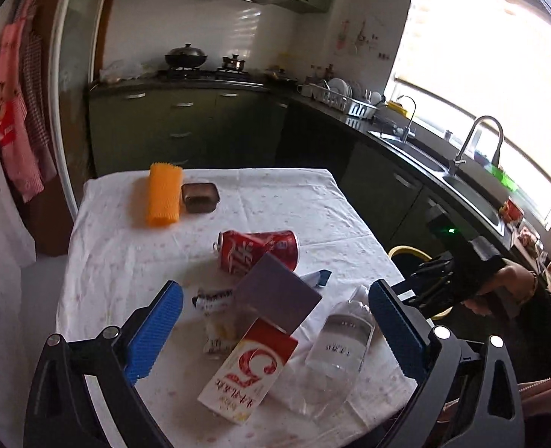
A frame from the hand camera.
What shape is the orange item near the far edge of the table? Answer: It is roughly rectangular.
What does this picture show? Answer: A gripper reaches over a white-covered table with assorted packages and containers on it, in a kitchen with dark cabinets and a sink.
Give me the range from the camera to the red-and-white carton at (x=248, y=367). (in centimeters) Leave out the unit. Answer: 19.1
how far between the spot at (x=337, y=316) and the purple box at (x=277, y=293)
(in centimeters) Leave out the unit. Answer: 8.4
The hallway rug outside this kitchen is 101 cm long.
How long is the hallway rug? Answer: 101 cm
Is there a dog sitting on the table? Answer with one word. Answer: No
